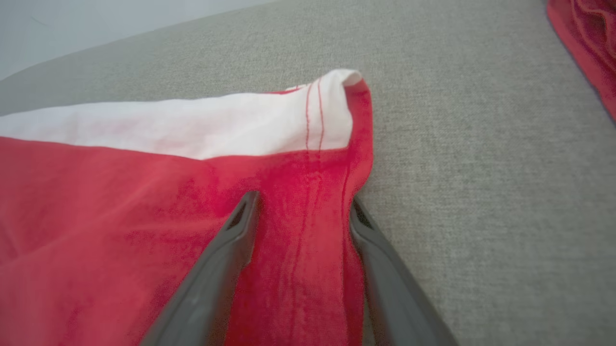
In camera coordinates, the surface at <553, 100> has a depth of ten centimetres.
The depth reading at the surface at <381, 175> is nine centimetres.
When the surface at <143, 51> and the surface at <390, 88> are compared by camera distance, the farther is the surface at <143, 51>.
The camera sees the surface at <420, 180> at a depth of nine centimetres.
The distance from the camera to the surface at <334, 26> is fifteen centimetres.
